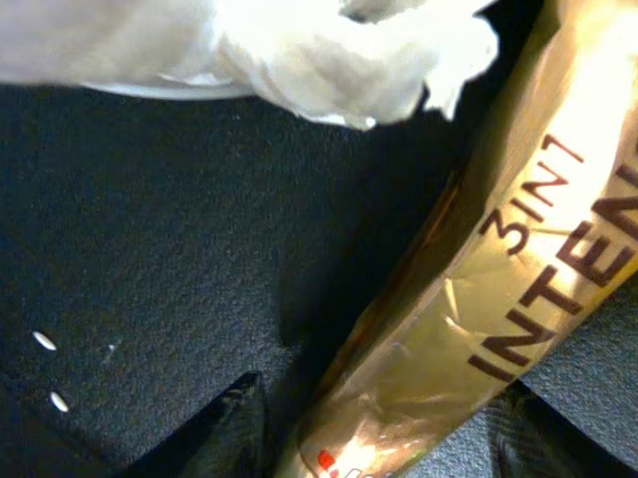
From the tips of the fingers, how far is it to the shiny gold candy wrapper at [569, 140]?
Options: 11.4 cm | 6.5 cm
6.5 cm
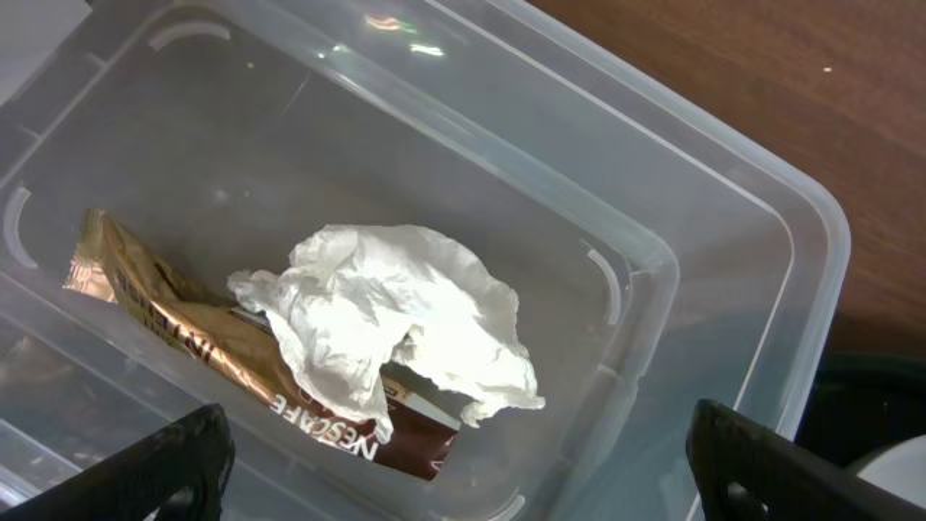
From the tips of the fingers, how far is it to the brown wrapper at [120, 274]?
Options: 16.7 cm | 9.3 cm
16.7 cm
